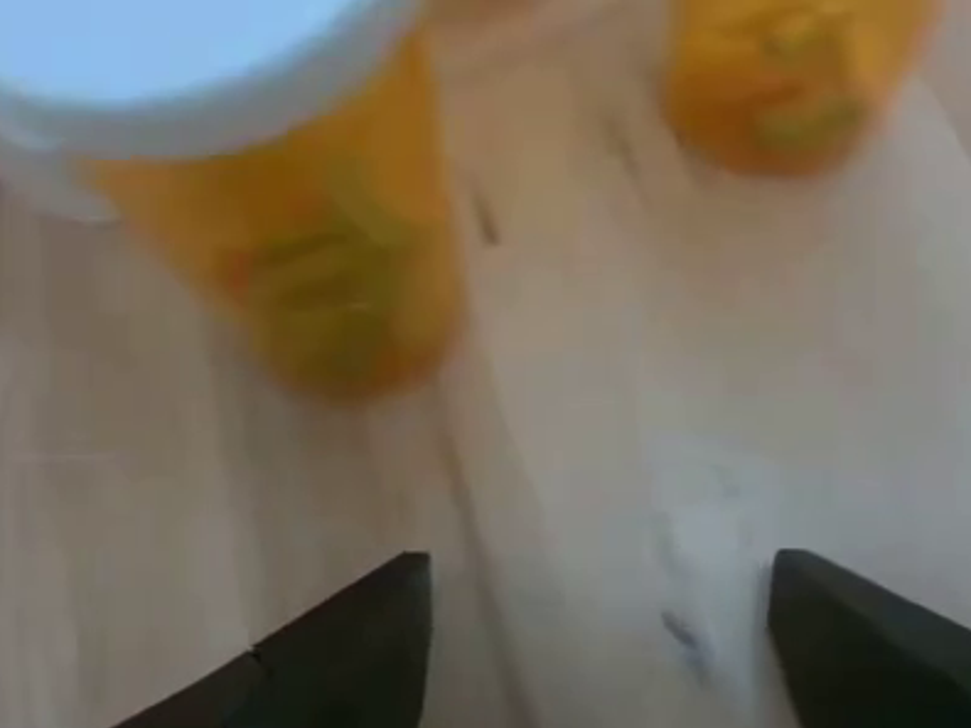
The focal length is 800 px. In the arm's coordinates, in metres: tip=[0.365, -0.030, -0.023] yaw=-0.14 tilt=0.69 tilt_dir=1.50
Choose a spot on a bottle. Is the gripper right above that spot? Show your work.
Bottle: pixel (778, 79)
Spot straight below the gripper: (601, 581)
Error right in the picture ≈ 0.028 m
Error up in the picture ≈ 0.074 m
Picture right, in the arm's axes = (cos(yaw), sin(yaw)) = (cos(-0.14), sin(-0.14)) = (0.990, -0.140)
Picture up, in the arm's axes = (-sin(yaw), cos(yaw)) = (0.140, 0.990)
Move = error right × picture right + error up × picture up = 0.028 × (0.990, -0.140) + 0.074 × (0.140, 0.990) = (0.038, 0.069) m
Goal = tip + move = (0.365, -0.030) + (0.038, 0.069) = (0.403, 0.039) m
Length of the move = √(0.038² + 0.069²) = 0.079 m
Lined up (within 0.02 m)? 0.079 ≥ 0.02, so no
